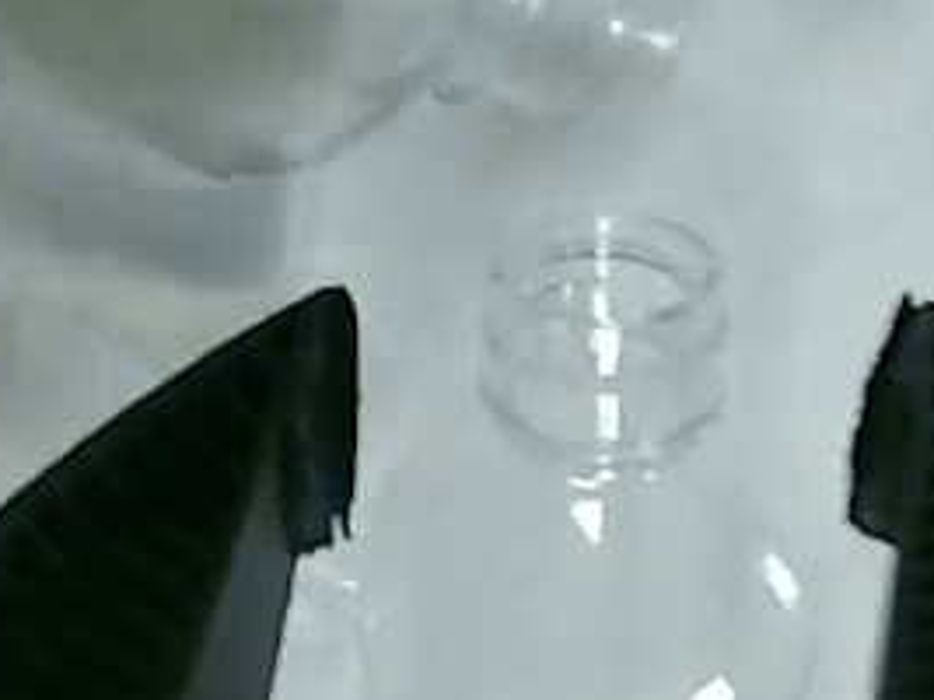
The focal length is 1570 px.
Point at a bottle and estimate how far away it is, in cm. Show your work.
Pixel: (589, 645)
Edges: (369, 623), (802, 623)
Span in pixels = 802 − 369 = 433 px
Physical span ≈ 5.0 cm
Depth = focal length × physical span / span in pixels = 1570 × 5.0 / 433 = 18.1 cm
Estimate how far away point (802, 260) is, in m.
0.16
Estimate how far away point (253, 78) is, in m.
0.14
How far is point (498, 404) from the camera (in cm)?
16.0
